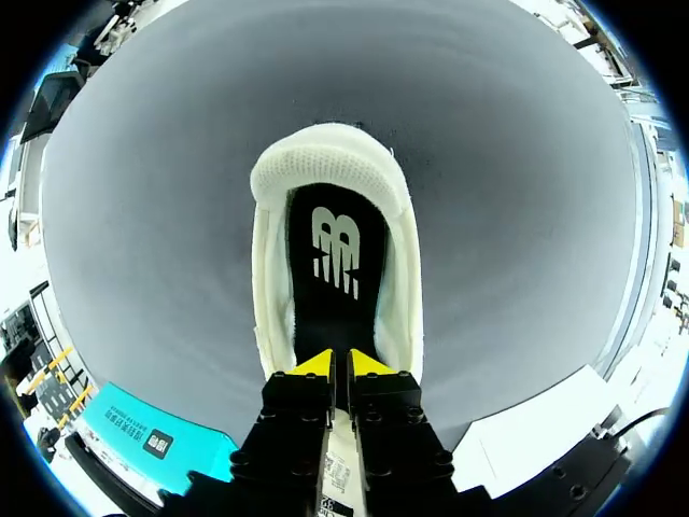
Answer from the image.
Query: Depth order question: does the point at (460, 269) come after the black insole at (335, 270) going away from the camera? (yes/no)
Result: yes
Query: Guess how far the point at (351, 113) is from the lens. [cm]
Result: about 14.6 centimetres
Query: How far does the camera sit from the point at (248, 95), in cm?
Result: about 13.9 centimetres
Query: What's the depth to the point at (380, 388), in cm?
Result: about 7.7 centimetres
